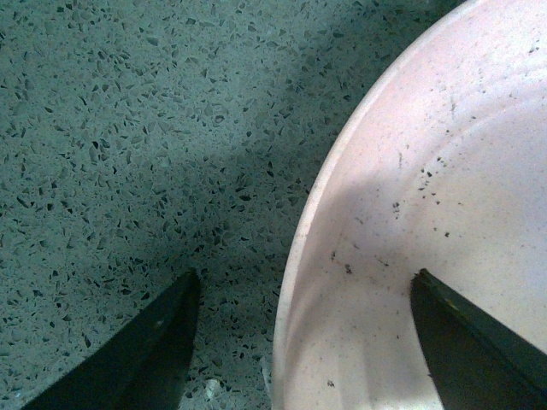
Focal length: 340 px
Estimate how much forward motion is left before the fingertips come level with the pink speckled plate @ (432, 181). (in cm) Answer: 2.2 cm.
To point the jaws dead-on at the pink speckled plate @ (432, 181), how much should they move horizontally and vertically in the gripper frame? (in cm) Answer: 4.2 cm right, 2.3 cm up.
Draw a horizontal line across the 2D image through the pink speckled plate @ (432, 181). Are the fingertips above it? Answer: No.
